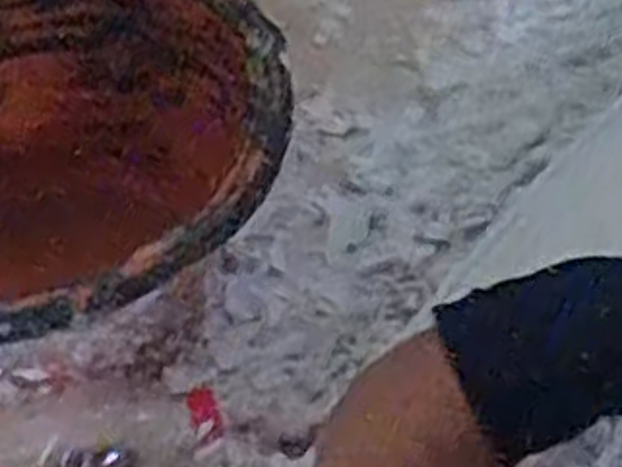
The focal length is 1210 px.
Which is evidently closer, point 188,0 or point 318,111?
point 188,0

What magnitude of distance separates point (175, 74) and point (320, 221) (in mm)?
131

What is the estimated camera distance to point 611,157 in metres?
0.720

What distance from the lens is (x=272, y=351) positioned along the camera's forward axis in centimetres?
67.7

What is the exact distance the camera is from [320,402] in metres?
0.626

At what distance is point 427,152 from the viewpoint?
30.12 inches

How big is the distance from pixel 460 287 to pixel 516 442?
0.231 metres

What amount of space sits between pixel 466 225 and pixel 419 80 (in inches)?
5.41

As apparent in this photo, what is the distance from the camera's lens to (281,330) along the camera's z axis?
0.685 meters

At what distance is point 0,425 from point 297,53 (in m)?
0.323

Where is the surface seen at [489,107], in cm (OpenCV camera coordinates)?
(11.2, -8.0, 78.5)

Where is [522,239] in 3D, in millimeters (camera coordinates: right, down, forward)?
(117, 3, 690)

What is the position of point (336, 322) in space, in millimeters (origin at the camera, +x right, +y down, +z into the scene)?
(14, 50, 680)

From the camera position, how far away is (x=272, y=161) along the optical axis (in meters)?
0.552

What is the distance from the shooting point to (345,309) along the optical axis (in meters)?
0.685

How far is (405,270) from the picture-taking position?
693 mm

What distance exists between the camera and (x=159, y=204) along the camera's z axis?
69.9 centimetres

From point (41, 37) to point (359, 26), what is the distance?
0.800 ft

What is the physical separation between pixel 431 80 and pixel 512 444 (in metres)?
0.397
